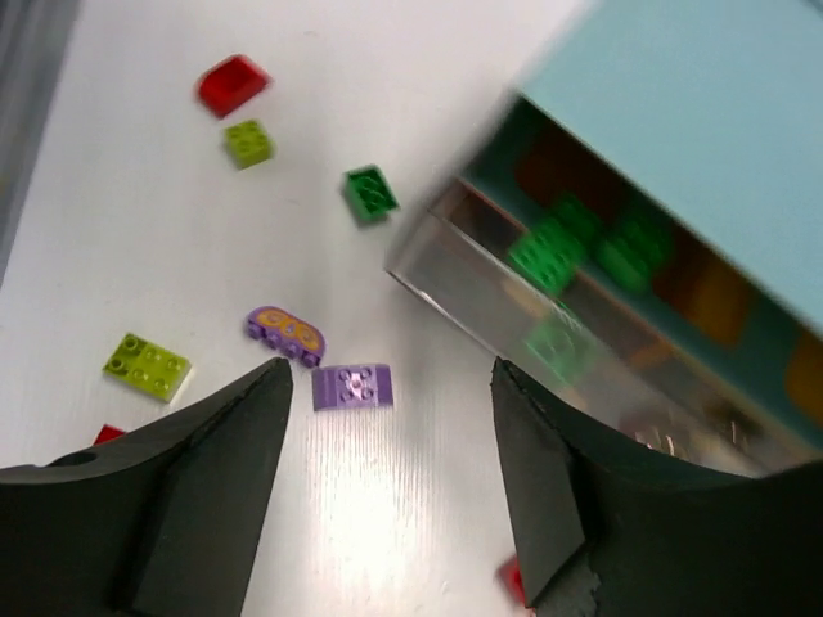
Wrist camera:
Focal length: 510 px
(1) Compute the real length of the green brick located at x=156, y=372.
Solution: 4.9 cm
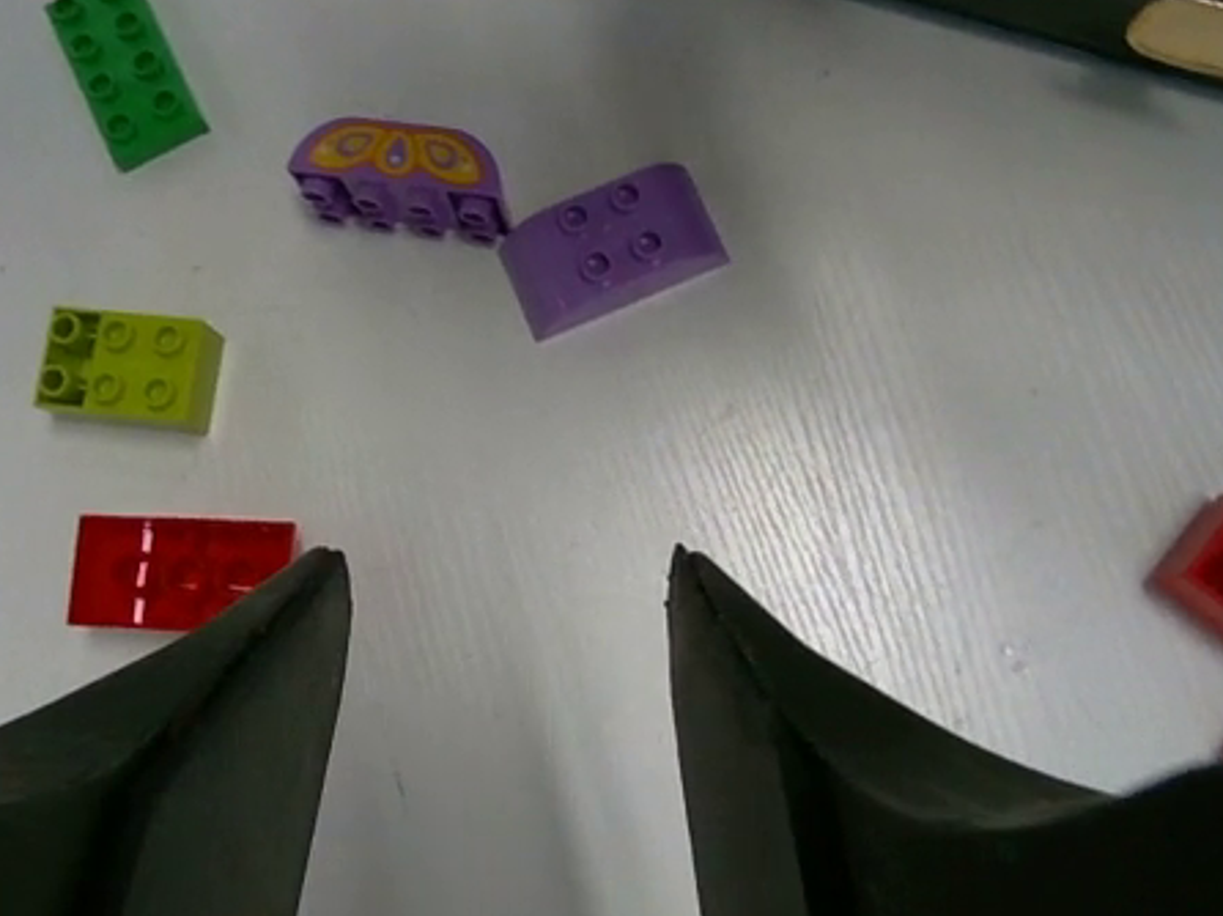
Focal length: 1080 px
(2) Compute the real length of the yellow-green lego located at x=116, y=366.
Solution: 5.2 cm
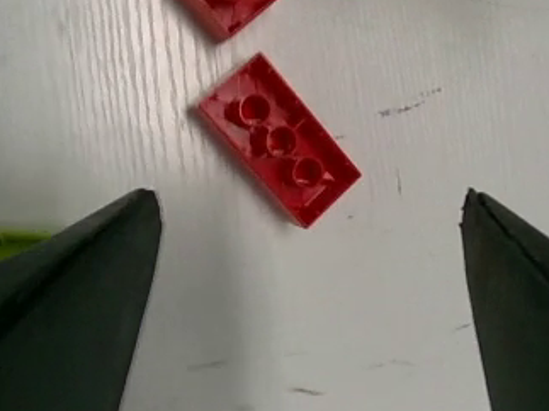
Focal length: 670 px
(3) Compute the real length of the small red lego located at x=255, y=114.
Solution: 6.4 cm
